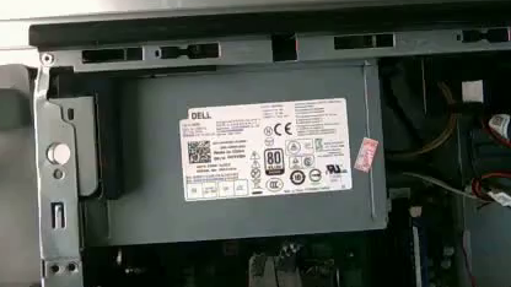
The power supply at column 247, row 152 has a depth from the camera of 22.4 centimetres.
Measured along its longest side, the power supply at column 247, row 152 is about 11.9 centimetres.
The physical width of the power supply at column 247, row 152 comes out to 7.7 centimetres.
